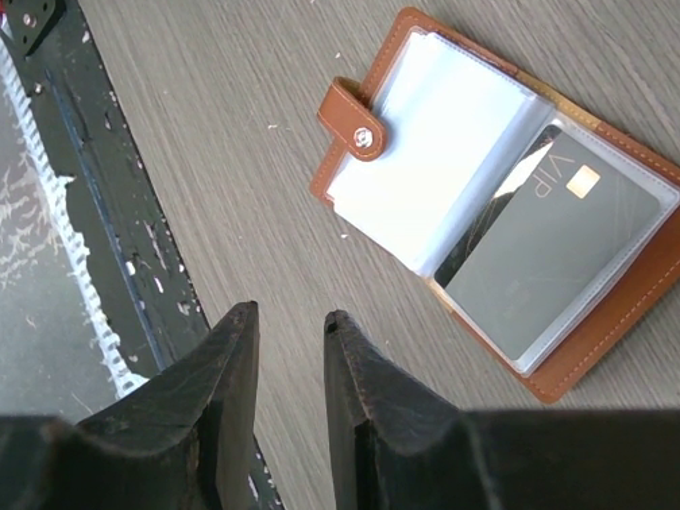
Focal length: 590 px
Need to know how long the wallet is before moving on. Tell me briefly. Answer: I'd guess 6.1 in.
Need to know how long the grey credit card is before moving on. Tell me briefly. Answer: I'd guess 3.6 in.
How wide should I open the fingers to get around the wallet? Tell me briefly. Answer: Roughly 3.9 in.
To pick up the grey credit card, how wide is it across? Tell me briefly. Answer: Close to 2.3 in.
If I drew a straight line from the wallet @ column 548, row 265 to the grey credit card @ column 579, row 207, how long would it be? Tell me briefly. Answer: My estimate is 1.0 in.
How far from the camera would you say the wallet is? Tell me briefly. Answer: It's roughly 9.3 in from the lens.
